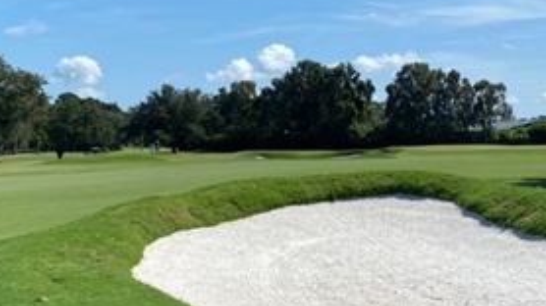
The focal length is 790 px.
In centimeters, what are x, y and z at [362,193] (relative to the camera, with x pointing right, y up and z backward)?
(275, -123, -2410)

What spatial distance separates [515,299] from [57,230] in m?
8.99

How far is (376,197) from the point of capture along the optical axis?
23811 millimetres

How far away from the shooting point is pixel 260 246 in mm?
17864

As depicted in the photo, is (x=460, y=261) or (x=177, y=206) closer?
(x=460, y=261)

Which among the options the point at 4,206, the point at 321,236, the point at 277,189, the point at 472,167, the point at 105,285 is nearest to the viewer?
the point at 105,285

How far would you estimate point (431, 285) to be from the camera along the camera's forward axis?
12.8 m

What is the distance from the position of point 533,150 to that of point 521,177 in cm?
4749

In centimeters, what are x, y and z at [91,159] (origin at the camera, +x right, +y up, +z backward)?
(-1721, -55, -7998)

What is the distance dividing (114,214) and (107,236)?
107 inches

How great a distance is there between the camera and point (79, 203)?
28.2 metres

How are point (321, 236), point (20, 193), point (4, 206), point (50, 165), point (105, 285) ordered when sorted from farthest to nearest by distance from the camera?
point (50, 165), point (20, 193), point (4, 206), point (321, 236), point (105, 285)

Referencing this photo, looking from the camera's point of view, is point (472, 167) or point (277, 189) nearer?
point (277, 189)

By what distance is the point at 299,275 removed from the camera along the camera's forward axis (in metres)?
14.2

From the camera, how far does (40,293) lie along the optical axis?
11.0 metres

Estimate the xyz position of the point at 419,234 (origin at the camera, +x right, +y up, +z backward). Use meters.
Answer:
(3.48, -1.94, -18.59)

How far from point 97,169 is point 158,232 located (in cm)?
4215

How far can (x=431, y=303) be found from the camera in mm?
11548

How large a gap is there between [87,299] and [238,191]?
41.3ft

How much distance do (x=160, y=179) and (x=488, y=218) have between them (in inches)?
961

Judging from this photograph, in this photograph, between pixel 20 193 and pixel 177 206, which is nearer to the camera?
pixel 177 206

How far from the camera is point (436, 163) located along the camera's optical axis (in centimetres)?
4976

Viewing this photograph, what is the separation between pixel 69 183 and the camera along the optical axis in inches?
1629
